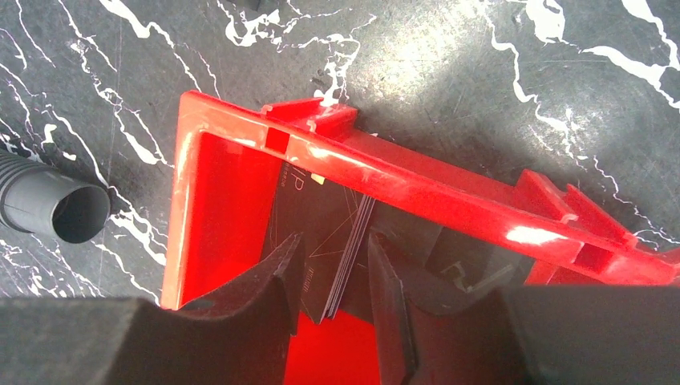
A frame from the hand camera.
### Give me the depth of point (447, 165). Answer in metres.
0.162 meters

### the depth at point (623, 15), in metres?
0.130 meters

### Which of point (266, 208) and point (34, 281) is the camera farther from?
Point (34, 281)

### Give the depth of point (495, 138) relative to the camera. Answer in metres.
0.156 meters

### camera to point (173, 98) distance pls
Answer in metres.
0.198 meters

